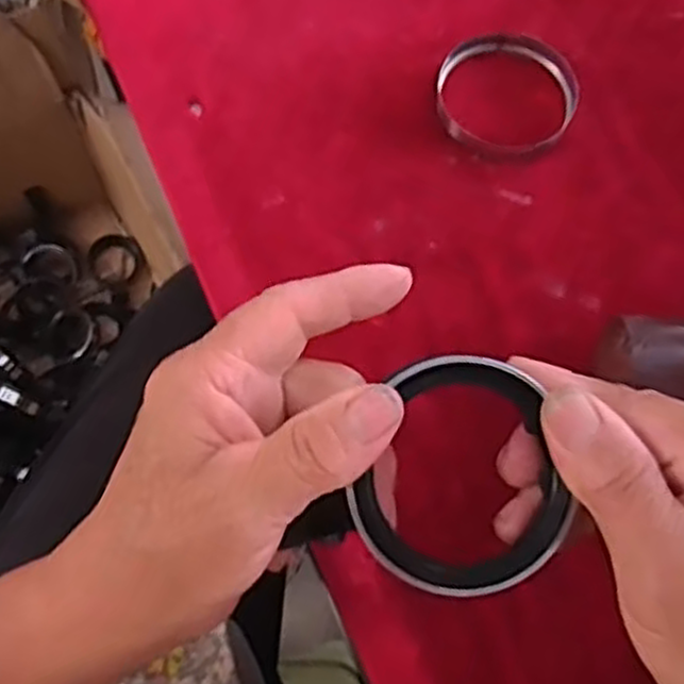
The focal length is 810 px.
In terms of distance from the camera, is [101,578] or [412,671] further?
[412,671]

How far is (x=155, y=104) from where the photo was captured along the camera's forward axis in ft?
1.34

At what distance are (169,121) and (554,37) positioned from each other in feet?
0.70

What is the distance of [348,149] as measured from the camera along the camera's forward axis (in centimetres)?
40.8

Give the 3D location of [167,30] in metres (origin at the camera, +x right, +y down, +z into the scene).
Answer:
(-0.094, -0.169, 0.427)

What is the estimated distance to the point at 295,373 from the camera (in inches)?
10.66

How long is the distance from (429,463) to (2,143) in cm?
84.9

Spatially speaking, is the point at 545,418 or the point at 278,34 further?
the point at 278,34

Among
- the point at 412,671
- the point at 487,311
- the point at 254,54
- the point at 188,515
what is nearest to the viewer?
the point at 188,515

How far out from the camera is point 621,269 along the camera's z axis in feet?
1.27

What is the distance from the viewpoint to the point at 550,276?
1.264 ft

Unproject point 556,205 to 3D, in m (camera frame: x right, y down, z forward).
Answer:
(0.108, -0.069, 0.399)

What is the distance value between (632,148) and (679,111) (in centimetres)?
3.8

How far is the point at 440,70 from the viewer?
0.42 meters

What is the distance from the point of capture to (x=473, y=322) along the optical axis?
0.38 metres

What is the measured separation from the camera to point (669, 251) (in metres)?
0.39

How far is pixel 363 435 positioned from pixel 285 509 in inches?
1.20

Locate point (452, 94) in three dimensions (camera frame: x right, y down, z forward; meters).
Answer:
(0.058, -0.131, 0.415)

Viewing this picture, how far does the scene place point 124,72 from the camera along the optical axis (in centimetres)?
41.8

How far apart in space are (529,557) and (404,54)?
0.936 ft

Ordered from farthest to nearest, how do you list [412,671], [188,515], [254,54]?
[254,54] > [412,671] > [188,515]

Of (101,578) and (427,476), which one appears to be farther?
(427,476)

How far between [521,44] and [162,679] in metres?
0.38
